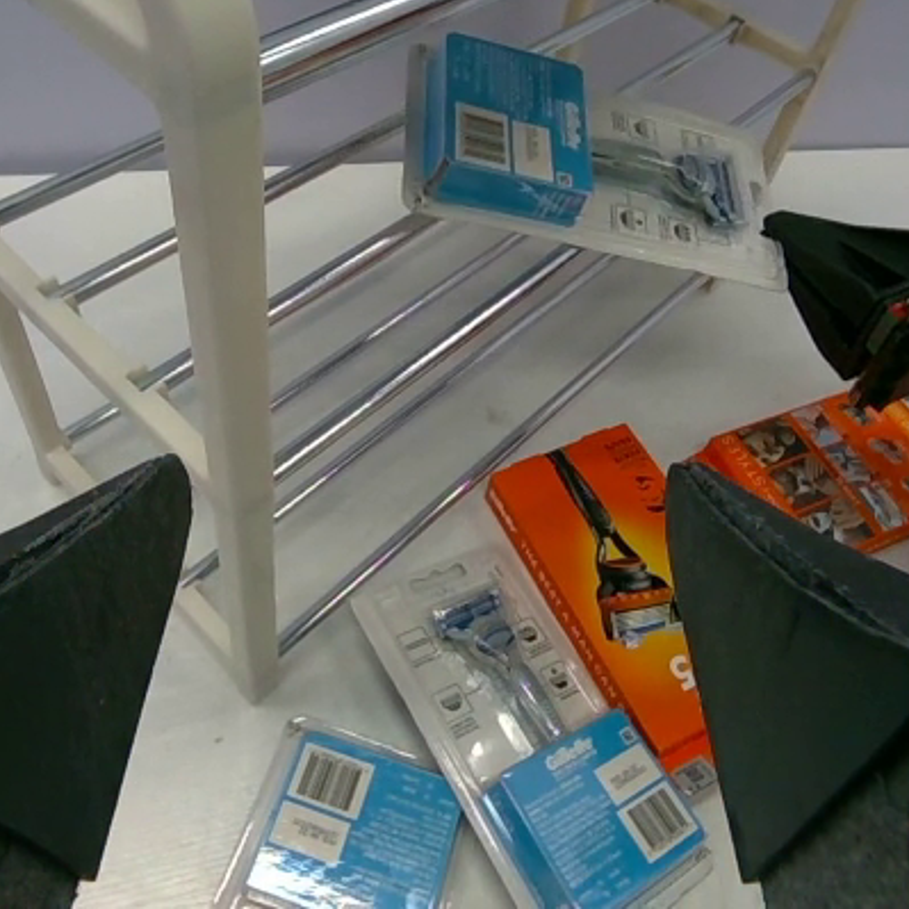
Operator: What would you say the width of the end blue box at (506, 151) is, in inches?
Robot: 2.9
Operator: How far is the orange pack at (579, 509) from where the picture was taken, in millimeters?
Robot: 514
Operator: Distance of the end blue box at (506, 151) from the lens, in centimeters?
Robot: 38.9
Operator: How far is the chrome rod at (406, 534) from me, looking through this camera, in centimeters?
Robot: 51.3
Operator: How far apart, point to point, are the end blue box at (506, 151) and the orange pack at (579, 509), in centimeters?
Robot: 22.0
